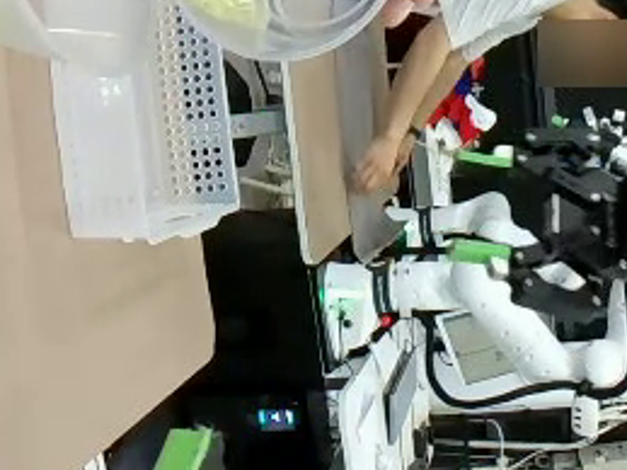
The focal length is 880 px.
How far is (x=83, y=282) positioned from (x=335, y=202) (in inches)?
52.47

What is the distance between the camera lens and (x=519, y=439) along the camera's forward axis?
14.638 ft

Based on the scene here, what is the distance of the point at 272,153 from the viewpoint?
9.072 ft

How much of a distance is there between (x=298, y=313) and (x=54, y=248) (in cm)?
127.4

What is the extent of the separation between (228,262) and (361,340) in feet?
1.14

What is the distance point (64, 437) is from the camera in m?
0.64

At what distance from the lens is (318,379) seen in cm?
193.9

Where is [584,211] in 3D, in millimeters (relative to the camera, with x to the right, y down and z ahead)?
(187, -15, 585)

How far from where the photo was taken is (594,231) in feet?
1.91

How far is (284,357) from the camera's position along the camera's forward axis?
195.3cm

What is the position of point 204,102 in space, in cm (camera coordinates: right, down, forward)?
(-11.1, -13.0, 86.5)

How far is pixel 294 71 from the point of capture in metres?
1.78

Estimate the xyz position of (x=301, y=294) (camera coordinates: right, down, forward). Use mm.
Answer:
(-28, 128, 1902)

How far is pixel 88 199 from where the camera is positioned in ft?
2.20

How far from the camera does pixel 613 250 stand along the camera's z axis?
0.56 m

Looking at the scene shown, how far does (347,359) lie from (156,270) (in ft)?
4.04
